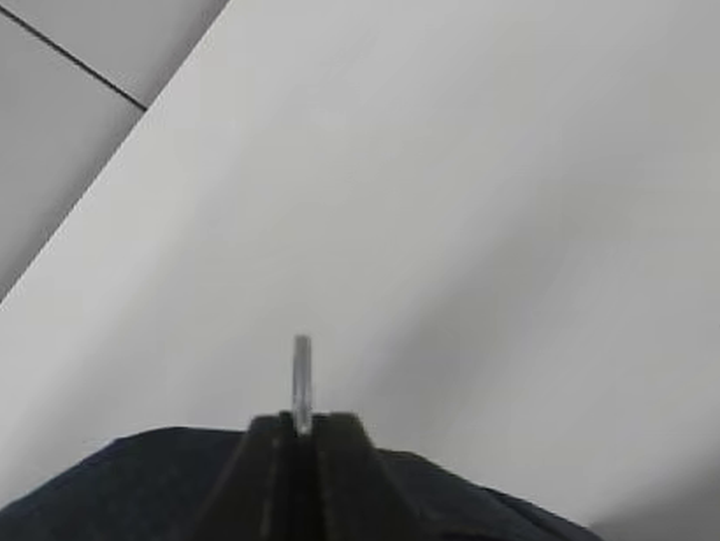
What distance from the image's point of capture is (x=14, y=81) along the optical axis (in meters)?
0.692

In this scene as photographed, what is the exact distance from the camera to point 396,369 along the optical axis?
382mm

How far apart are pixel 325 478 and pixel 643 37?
1.082ft

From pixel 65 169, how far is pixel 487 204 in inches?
18.72

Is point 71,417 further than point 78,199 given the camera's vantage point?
No

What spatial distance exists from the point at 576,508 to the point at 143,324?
0.347 metres

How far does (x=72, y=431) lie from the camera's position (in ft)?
1.828

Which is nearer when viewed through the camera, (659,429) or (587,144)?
(659,429)

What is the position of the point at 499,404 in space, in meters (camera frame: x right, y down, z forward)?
(0.054, 0.052, 0.335)

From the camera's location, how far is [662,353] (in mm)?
301

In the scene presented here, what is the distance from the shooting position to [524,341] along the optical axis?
342 mm

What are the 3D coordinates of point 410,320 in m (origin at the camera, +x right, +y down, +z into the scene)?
(0.023, 0.023, 0.391)

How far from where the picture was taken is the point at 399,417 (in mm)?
367

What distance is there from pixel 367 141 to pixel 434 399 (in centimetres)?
17.7

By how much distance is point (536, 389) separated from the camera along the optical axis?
328 mm

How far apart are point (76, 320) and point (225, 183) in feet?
0.551

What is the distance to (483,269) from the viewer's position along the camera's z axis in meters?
0.375

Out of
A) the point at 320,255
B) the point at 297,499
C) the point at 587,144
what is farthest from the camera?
the point at 320,255

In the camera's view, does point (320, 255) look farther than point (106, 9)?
No

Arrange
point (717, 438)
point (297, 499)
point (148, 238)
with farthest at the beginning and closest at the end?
point (148, 238)
point (717, 438)
point (297, 499)

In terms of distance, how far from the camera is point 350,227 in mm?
455

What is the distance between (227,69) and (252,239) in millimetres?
197

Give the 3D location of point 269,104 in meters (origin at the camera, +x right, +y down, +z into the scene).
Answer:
(-0.061, -0.112, 0.582)
